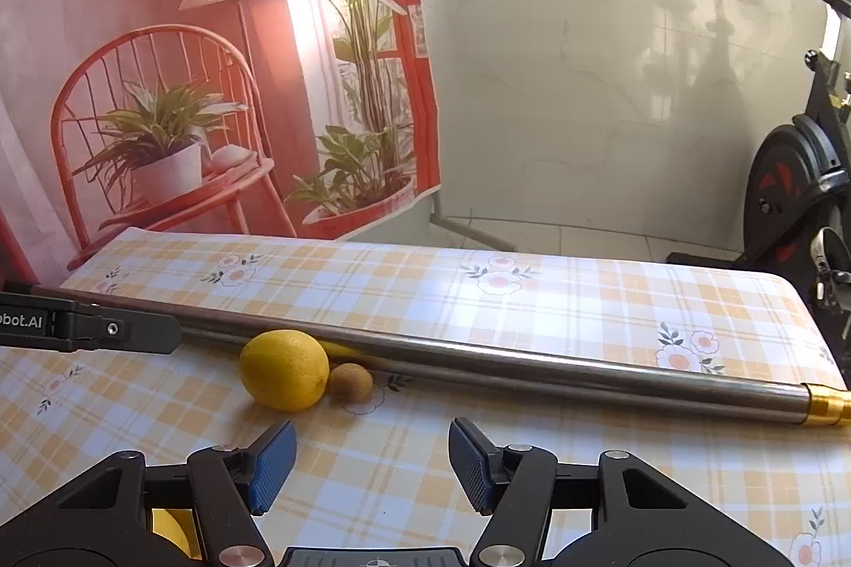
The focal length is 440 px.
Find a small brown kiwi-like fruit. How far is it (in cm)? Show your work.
Pixel: (351, 384)
Opposite edges: (329, 379), (372, 386)
Size in pixels = sqrt((372 - 329)^2 + (386 - 379)^2) = 44 px
Actual size ≈ 2.9 cm
Distance = focal length * actual size / size in pixels = 440 * 2.9 / 44 = 29.0 cm
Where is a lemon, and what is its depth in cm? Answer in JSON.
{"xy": [285, 368], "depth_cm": 27.4}
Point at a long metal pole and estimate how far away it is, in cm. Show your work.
Pixel: (400, 354)
Opposite edges: (446, 381), (451, 341)
Size in pixels = sqrt((451 - 446)^2 + (381 - 341)^2) = 40 px
Actual size ≈ 2.6 cm
Distance = focal length * actual size / size in pixels = 440 * 2.6 / 40 = 28.6 cm
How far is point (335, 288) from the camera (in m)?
0.408
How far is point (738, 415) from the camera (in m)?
0.215
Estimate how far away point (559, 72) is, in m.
1.004
